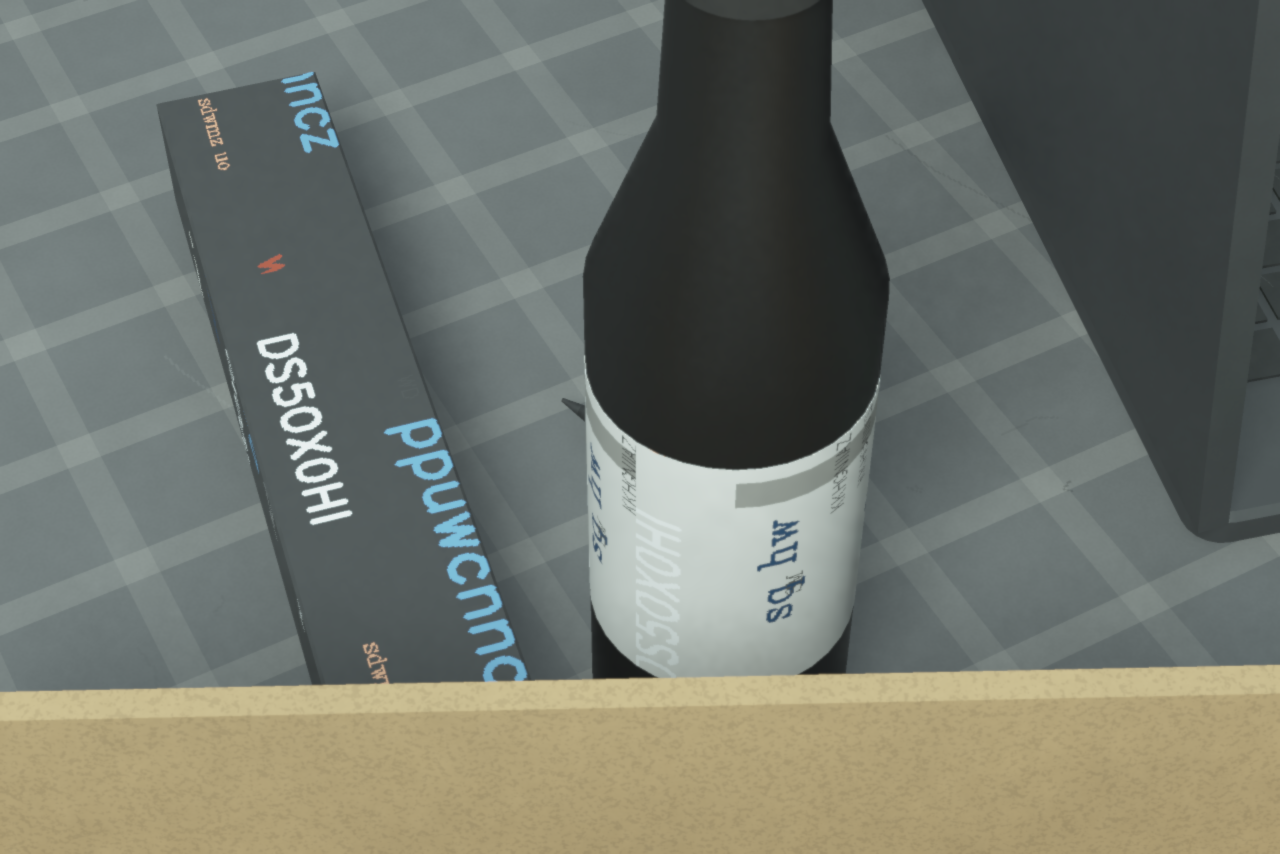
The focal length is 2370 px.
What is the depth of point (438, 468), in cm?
56.2
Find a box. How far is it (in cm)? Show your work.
Position in the image: (331, 397)
Opposite edges: (240, 429), (419, 365)
Span in the image = √((419 - 240)² + (429 - 365)²) = 190 px
True span ≈ 4.6 cm
Depth = focal length × true span / span in the image = 2370 × 4.6 / 190 = 57.4 cm
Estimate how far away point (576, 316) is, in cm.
64.7
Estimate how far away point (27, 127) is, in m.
0.70
